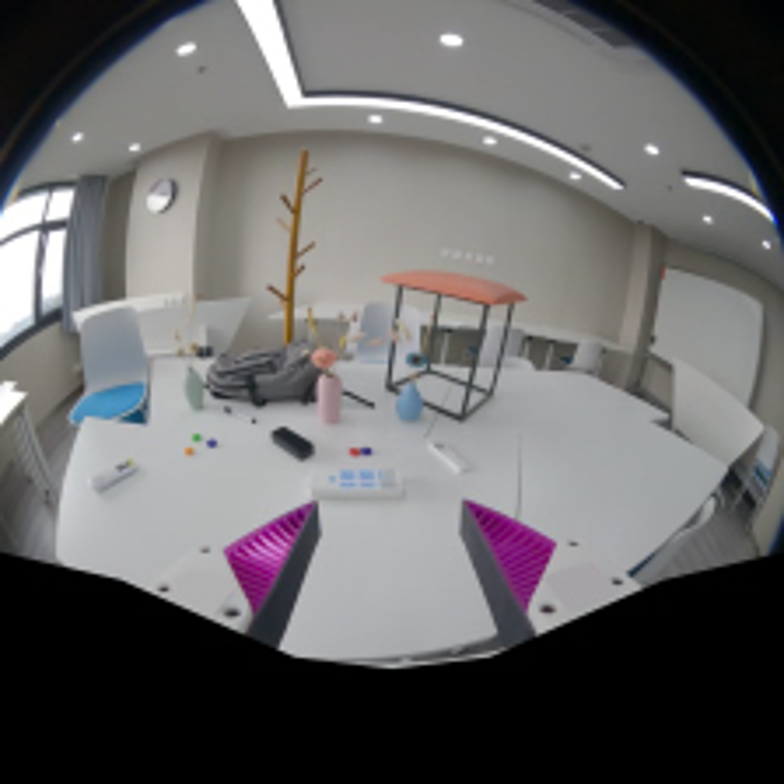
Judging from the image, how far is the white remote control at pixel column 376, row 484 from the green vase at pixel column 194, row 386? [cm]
69.8
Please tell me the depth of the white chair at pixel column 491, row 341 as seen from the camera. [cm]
262.4
